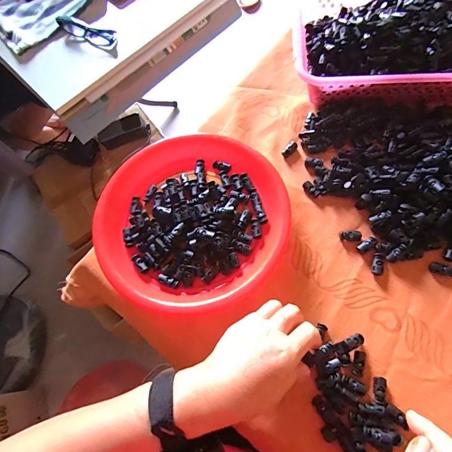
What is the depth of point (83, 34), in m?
0.602
